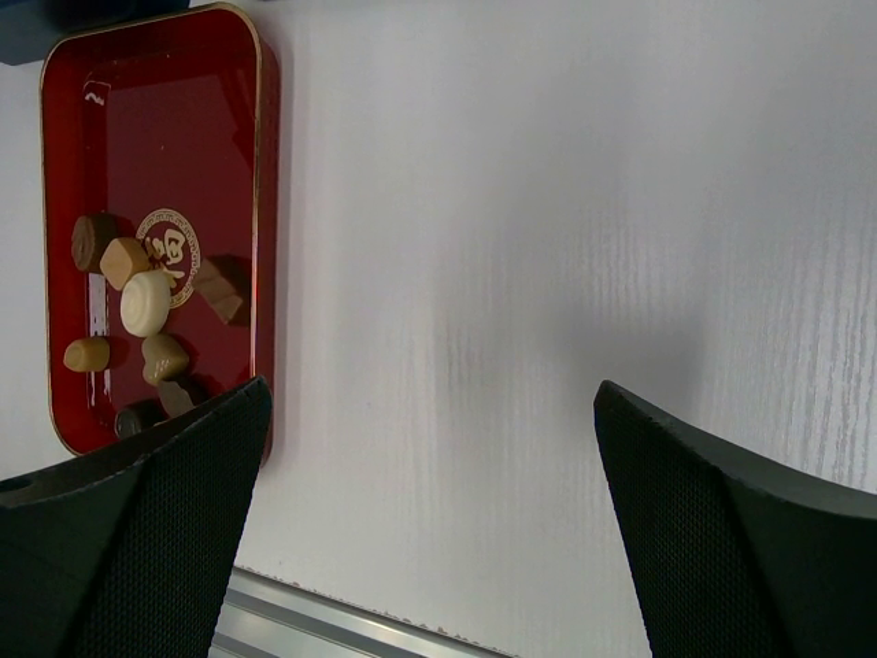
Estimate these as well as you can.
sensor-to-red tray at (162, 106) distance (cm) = 28.9
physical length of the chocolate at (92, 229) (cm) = 3.3
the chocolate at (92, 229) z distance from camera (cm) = 30.1
